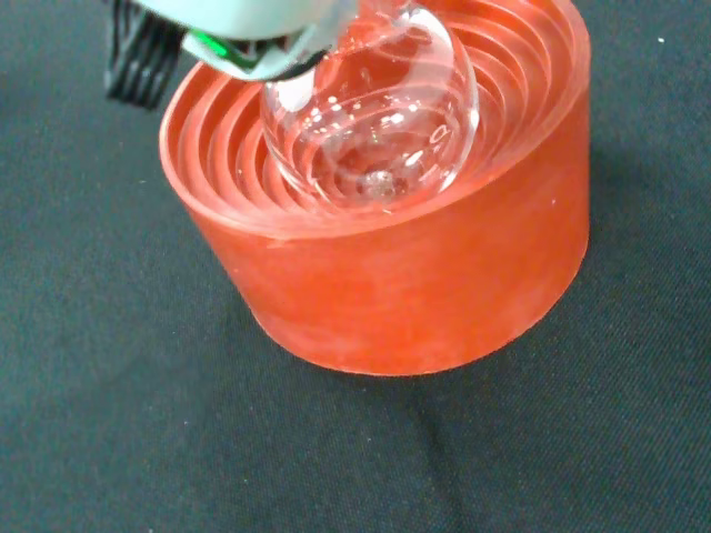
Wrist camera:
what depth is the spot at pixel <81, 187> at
Approx. 23.8 cm.
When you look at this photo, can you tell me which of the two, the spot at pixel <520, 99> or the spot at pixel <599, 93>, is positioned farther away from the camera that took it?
The spot at pixel <599, 93>.
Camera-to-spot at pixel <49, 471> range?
Approx. 16.3 cm.
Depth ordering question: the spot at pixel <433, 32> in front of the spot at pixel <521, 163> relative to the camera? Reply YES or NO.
NO.
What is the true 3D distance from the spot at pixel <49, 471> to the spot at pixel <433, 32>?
Approx. 13.4 cm.
